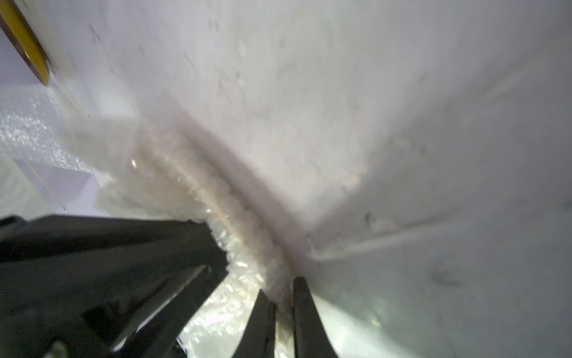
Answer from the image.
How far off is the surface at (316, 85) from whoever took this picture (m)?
Estimated at 0.049 metres.
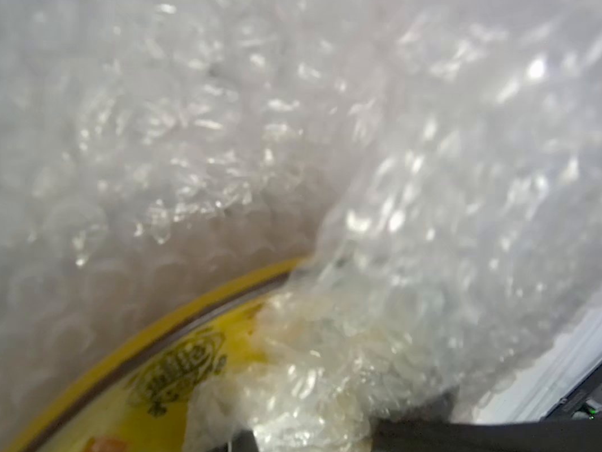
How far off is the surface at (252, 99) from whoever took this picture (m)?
Estimated at 0.063 metres.
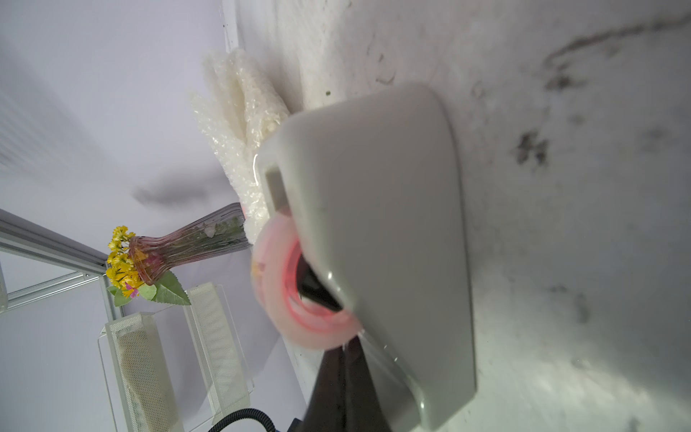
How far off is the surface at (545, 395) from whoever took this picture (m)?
Estimated at 0.077 metres.
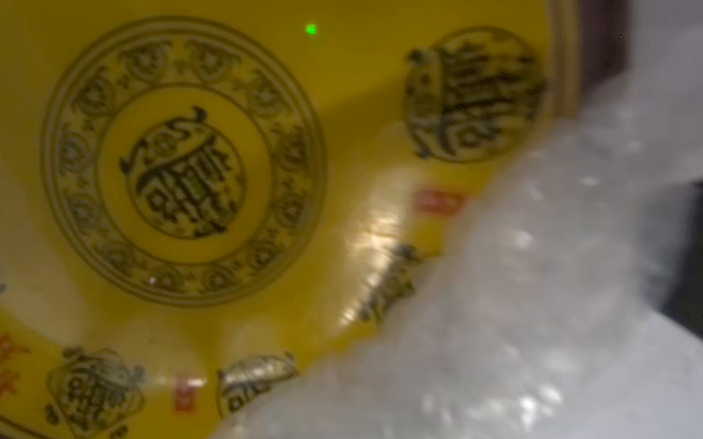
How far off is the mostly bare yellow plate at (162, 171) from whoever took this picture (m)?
Estimated at 0.091 metres.
